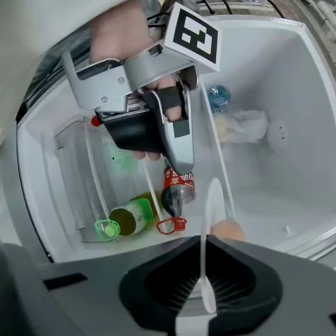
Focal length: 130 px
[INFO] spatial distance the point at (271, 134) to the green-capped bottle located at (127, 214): 502 mm
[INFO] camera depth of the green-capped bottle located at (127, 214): 363 mm
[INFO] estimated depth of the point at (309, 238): 125 mm
